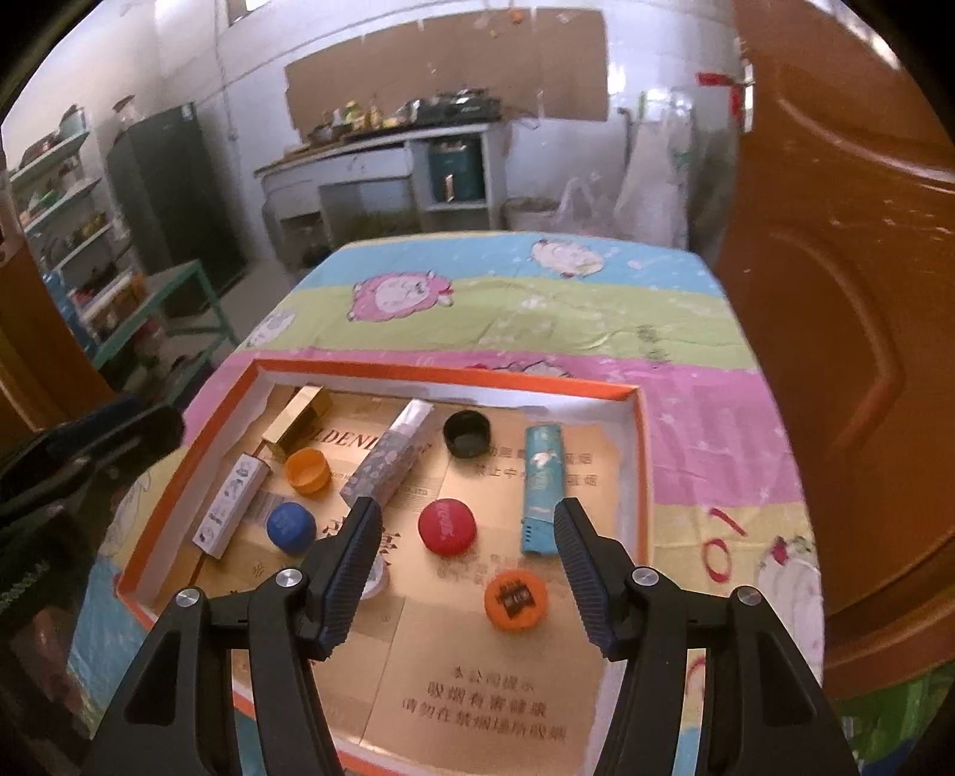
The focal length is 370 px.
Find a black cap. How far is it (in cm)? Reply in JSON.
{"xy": [465, 429], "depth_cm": 23.3}
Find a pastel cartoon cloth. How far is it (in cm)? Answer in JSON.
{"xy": [591, 308], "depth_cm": 32.5}
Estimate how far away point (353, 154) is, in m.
1.249
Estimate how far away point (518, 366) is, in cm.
27.8
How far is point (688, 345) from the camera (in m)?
0.279
